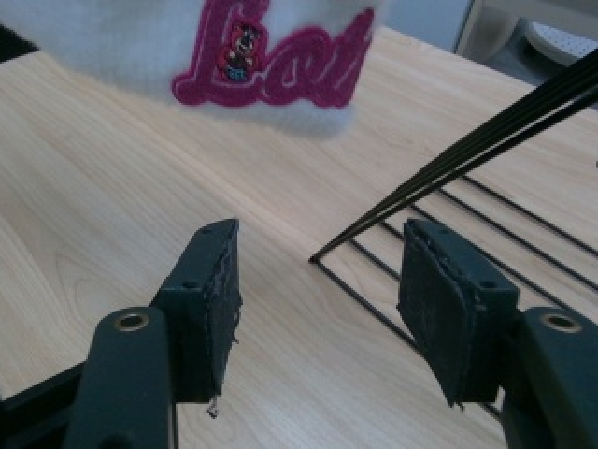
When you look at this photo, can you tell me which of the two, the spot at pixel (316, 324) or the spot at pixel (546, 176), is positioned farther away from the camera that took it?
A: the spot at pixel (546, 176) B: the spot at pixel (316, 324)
A
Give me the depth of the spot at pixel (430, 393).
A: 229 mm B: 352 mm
A
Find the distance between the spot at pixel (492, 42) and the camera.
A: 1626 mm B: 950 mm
A
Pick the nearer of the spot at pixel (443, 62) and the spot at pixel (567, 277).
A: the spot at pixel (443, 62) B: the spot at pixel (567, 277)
B
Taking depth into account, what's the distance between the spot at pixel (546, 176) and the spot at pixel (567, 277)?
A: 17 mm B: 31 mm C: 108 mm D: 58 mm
C
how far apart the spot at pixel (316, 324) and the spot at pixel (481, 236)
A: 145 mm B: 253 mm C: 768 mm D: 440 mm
A
